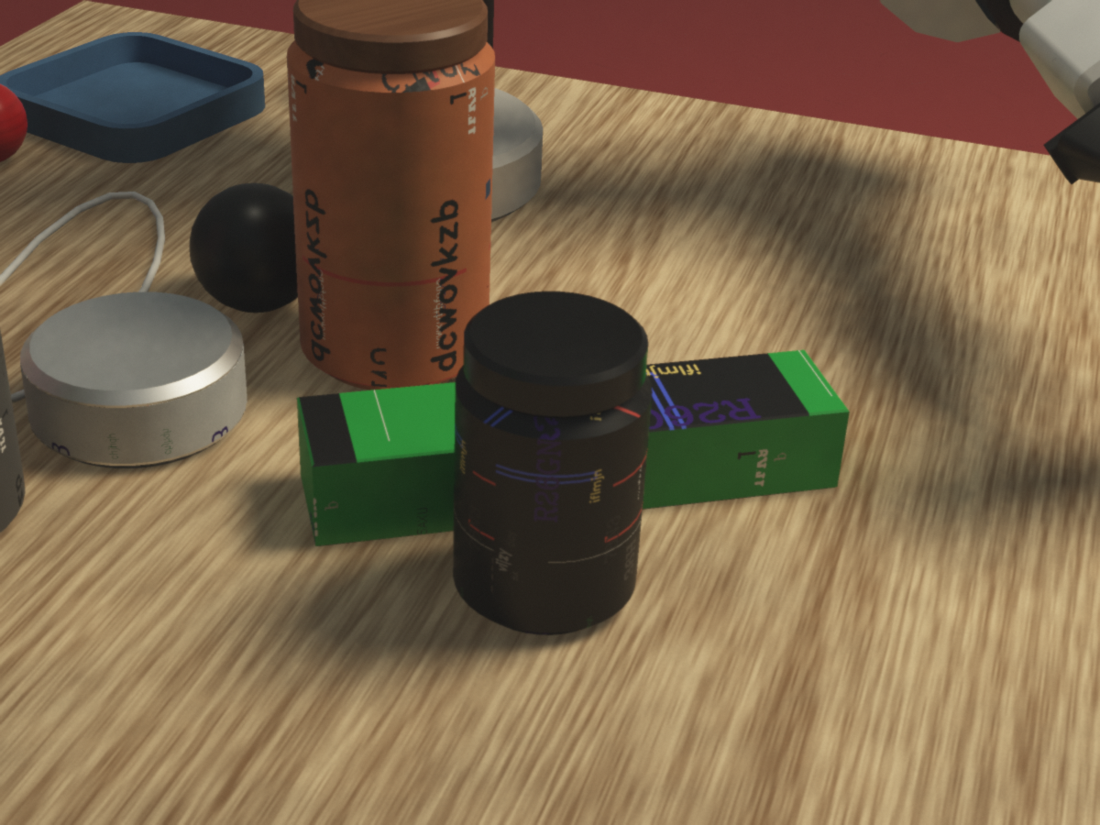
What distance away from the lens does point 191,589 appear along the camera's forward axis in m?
0.58

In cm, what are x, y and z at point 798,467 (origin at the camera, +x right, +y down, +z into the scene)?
(9.5, 2.1, 63.3)

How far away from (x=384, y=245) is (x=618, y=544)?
171 millimetres

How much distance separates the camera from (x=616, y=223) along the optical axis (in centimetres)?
83.3

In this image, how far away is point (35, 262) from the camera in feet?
2.54

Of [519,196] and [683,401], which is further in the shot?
[519,196]

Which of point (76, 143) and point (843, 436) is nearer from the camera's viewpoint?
point (843, 436)

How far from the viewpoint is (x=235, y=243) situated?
0.70 m

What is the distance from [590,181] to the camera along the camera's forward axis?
2.867 ft

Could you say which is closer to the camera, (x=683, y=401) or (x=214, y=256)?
(x=683, y=401)

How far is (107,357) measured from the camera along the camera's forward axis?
2.089 ft

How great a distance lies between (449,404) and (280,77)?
43.0 centimetres

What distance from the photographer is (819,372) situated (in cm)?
64.6

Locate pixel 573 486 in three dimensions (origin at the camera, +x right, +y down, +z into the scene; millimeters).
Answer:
(7, 23, 523)

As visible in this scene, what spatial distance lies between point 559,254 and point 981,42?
90.51 inches

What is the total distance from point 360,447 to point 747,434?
0.14 m

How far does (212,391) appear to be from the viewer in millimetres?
633
